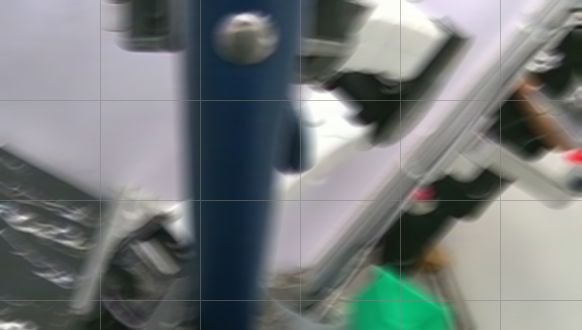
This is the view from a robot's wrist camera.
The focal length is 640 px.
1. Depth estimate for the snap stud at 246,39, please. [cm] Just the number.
8.3
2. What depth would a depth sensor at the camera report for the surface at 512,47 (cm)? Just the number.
76.6
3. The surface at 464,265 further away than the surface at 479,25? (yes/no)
Yes
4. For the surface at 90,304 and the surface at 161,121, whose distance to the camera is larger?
surface at 161,121
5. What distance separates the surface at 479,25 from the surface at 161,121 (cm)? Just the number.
39.6
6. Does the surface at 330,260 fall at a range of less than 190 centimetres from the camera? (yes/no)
Yes
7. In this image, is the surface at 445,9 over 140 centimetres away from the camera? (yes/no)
No
